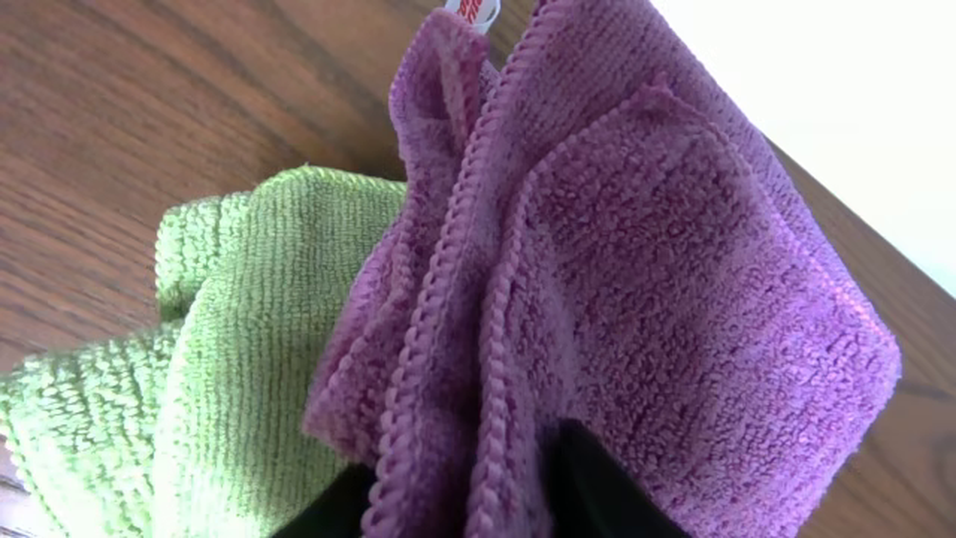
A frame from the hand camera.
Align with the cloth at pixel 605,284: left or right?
right
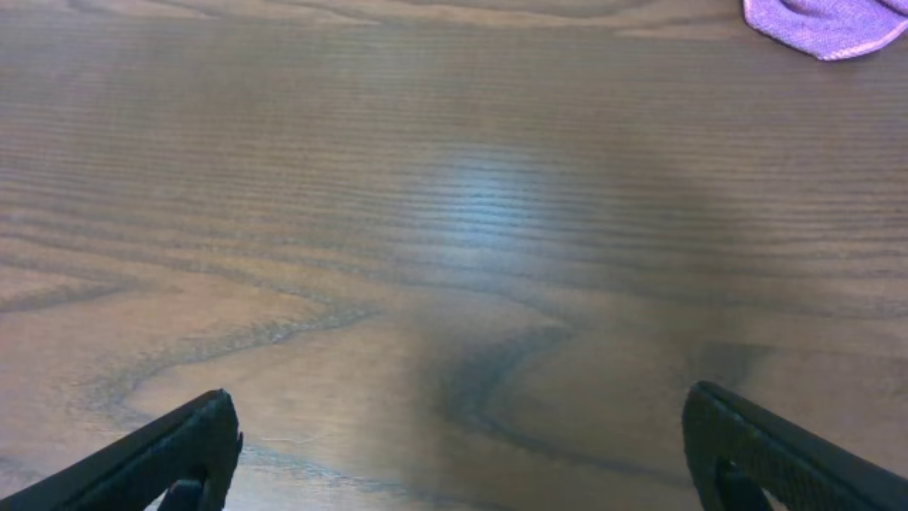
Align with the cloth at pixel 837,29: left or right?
right
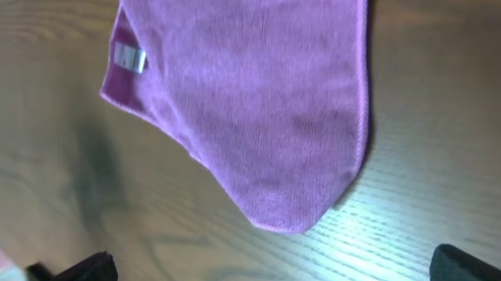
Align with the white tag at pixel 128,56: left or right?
left
